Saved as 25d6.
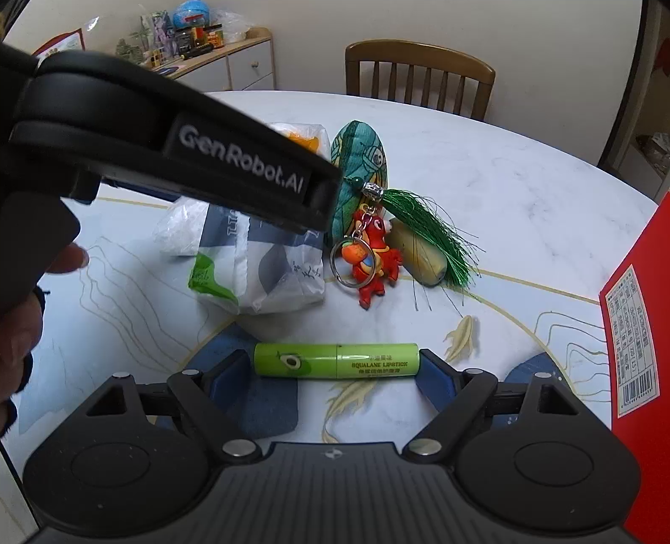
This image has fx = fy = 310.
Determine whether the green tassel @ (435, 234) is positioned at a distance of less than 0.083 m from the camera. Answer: No
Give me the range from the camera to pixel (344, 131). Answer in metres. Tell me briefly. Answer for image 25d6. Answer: 0.181 m or so.
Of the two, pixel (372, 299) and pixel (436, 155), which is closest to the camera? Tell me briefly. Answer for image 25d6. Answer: Pixel (372, 299), I think.
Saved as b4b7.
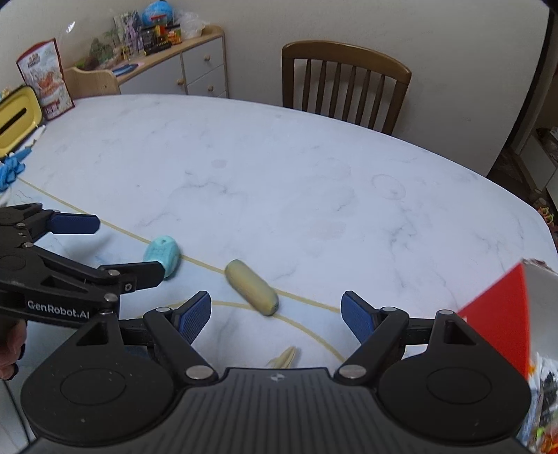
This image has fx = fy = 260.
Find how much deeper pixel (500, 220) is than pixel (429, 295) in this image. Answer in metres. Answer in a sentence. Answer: I'd say 0.060 m.
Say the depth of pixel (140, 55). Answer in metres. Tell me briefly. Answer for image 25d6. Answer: Close to 0.603 m.
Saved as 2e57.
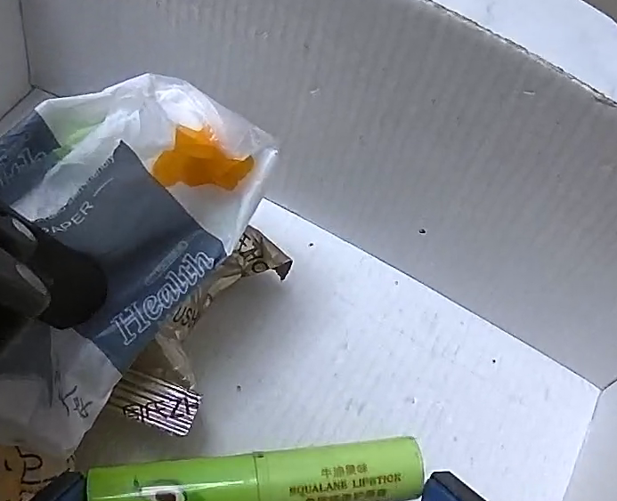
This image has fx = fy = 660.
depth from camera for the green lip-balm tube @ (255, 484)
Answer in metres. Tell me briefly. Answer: Depth: 0.131 m.
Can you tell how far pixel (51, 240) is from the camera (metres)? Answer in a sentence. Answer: I'd say 0.136 m.
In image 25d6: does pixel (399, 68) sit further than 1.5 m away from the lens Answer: No
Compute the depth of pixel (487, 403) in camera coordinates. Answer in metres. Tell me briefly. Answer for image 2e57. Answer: Looks like 0.226 m.
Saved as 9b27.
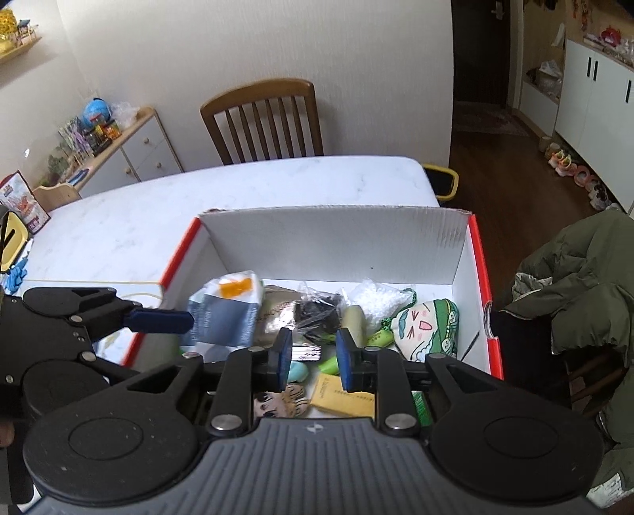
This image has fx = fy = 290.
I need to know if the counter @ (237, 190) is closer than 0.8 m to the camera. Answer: Yes
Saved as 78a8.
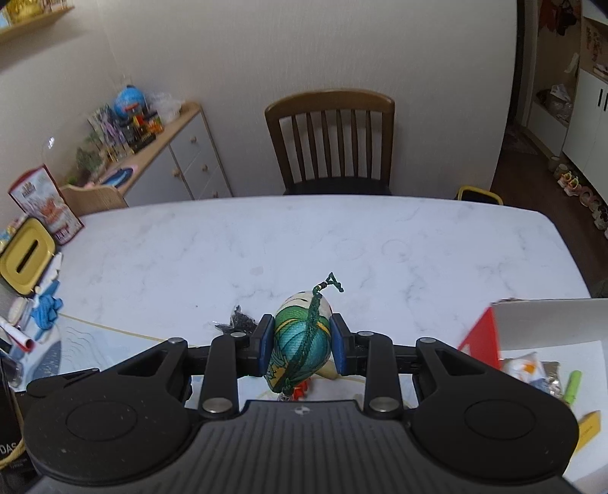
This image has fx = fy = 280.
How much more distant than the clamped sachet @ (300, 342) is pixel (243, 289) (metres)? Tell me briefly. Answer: Close to 0.281 m.
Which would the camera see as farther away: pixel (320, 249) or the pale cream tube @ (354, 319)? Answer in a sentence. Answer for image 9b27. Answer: That would be pixel (320, 249).
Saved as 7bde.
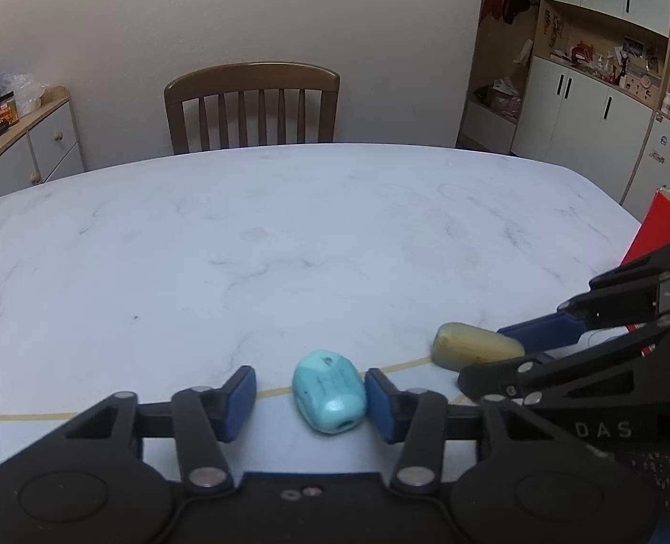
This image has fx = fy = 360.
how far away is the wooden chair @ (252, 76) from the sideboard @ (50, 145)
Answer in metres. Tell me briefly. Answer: approx 0.528 m
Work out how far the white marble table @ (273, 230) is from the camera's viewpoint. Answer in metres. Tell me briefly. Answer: Estimated at 0.261 m.
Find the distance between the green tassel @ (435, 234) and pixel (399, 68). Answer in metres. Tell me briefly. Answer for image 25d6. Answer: 0.888 m or so.
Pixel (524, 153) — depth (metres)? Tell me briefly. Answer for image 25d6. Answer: 0.327 m.
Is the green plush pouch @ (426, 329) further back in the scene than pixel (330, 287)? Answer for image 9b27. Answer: No
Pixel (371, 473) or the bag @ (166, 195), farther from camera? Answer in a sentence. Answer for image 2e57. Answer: My answer is the bag @ (166, 195).
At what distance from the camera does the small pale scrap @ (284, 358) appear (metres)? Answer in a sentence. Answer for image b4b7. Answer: It's about 0.177 m away.
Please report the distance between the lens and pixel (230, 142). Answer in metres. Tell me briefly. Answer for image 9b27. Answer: Close to 1.121 m.
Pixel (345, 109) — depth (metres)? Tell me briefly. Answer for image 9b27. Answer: Roughly 1.067 m.
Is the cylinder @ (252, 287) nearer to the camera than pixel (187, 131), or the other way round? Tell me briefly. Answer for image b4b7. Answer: Going with the cylinder @ (252, 287).
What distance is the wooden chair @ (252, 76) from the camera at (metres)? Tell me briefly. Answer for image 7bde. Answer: Somewhere near 0.781 m.
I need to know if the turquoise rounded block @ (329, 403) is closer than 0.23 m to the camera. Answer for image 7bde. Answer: Yes
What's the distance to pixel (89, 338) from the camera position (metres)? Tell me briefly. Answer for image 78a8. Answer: 0.377 m or so.
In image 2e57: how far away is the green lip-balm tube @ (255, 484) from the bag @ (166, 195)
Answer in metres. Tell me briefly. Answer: About 0.073 m, straight-line.
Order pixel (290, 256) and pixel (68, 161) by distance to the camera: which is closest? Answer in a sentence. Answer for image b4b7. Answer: That would be pixel (290, 256).
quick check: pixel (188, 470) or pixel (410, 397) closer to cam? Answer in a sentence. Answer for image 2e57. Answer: Pixel (188, 470) sits closer.
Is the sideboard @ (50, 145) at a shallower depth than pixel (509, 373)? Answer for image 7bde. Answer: No
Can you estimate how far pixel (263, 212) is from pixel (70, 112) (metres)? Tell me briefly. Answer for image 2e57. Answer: Around 0.108 m.
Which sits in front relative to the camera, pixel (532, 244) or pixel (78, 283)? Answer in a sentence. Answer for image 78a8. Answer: Pixel (532, 244) is nearer the lens.
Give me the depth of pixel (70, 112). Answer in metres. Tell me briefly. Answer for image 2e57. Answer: About 0.155 m.
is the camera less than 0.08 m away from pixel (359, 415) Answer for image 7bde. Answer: No
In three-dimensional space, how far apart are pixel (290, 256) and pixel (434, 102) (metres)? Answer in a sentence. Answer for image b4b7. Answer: My estimate is 0.980 m.
